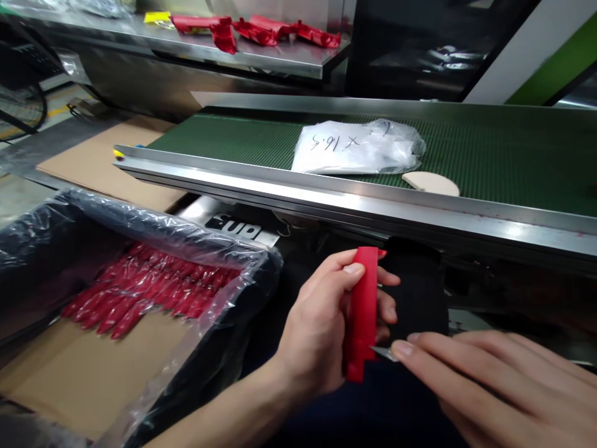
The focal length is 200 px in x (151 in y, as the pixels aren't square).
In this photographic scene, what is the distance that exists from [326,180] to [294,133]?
8.68 inches

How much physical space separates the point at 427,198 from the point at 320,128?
28.4 cm

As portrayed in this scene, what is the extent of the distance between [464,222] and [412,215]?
0.228ft

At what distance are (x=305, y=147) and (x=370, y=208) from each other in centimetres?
20.7

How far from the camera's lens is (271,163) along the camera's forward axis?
0.390 meters

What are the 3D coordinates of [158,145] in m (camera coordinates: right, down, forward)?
(-0.338, -0.254, 0.530)

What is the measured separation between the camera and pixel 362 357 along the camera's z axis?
13.4 cm

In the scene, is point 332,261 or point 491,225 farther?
point 491,225

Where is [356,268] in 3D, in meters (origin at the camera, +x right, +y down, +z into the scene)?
(0.046, 0.047, 0.153)

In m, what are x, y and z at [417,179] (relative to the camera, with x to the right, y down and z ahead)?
(0.195, -0.097, 0.304)

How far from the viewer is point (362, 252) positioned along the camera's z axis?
0.164m

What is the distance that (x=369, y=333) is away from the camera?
0.453ft

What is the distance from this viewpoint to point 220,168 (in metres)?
0.407

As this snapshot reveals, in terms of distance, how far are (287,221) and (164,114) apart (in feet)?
2.883

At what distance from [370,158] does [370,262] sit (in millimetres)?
284

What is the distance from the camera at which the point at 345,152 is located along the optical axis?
35.6cm

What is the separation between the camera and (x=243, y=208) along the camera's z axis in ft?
2.165

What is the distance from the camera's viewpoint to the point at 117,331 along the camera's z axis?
0.563m

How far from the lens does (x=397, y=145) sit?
33.6 centimetres
